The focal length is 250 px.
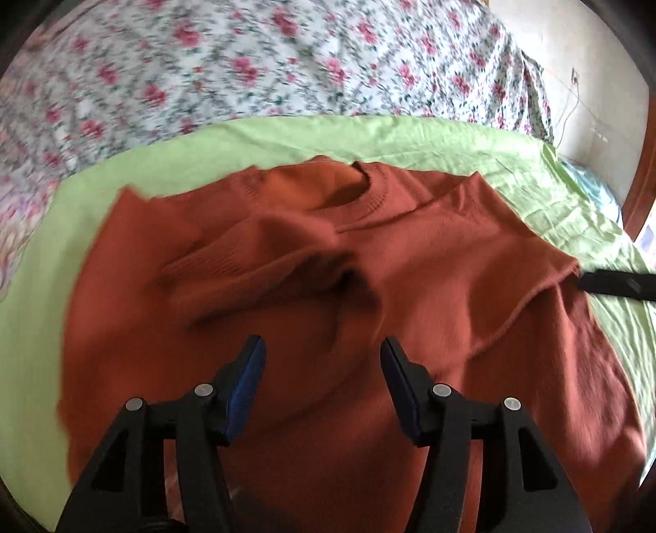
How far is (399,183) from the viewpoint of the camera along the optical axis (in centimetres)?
28.3

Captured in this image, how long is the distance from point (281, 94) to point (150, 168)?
237 mm

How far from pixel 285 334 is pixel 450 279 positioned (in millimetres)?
139

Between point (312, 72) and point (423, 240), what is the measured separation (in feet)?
1.10

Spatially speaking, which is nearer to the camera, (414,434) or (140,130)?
(414,434)

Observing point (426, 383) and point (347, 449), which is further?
point (347, 449)

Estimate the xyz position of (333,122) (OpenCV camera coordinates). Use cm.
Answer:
(1.7, -24.7, 35.6)

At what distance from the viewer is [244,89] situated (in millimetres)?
309

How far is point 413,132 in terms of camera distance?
371 millimetres

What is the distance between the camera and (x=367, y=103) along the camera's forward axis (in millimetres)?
376

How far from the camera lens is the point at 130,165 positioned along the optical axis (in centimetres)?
28.2

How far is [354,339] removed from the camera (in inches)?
5.94

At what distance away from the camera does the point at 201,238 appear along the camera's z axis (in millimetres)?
212

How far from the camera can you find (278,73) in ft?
1.00

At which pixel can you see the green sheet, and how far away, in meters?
(213, 144), 0.311 meters

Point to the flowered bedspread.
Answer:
[246, 62]

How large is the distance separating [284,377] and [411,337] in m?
0.09

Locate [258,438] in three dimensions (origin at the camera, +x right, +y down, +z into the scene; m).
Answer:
(-0.037, 0.092, 0.119)

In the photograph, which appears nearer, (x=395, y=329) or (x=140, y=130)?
(x=395, y=329)
